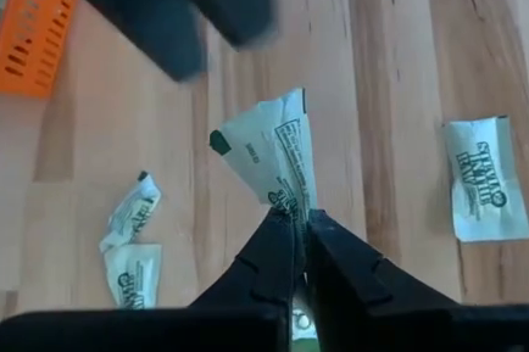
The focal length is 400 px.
How wide is the pale green-and-white packet located at (486, 199), so I know how far to open the claw?

Approx. 32 mm.

How far does the pale green-and-white packet located at (486, 199) extend at its longest?

Approx. 61 mm.

What's the distance to the pale green-and-white packet located at (486, 199) from the camera position?

Approx. 196 mm.

